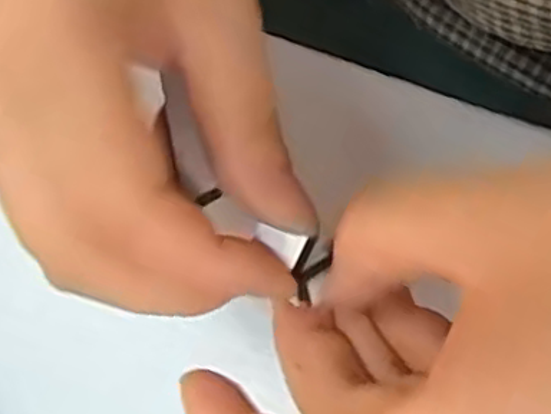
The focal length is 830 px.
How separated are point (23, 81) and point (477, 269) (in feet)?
0.31

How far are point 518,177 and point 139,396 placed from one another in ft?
0.45

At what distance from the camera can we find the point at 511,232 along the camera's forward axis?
14.9 cm

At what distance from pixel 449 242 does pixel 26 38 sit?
91 mm

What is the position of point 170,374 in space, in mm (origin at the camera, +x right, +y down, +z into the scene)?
(-29, 47, 244)

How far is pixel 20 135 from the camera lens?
0.560 ft

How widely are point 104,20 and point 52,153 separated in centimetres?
2.8

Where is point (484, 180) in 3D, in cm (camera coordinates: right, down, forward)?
(4.1, -0.5, 15.7)

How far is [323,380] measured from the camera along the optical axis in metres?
0.18

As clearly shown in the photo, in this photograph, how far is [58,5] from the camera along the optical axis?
0.547 feet

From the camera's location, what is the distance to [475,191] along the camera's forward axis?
0.515ft

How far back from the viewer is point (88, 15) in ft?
0.55

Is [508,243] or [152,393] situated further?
[152,393]

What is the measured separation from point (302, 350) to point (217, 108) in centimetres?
5.7

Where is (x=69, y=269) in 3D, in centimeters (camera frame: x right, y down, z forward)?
(-4.3, 1.3, 18.2)

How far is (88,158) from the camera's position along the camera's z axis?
168mm

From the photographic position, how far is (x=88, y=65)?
0.17 m

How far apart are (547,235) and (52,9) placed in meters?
0.10

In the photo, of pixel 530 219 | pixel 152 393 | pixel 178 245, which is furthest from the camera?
pixel 152 393

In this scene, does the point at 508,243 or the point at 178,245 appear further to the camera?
the point at 178,245

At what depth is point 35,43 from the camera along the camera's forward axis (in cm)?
16.6

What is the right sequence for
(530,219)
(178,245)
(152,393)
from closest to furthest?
(530,219) < (178,245) < (152,393)
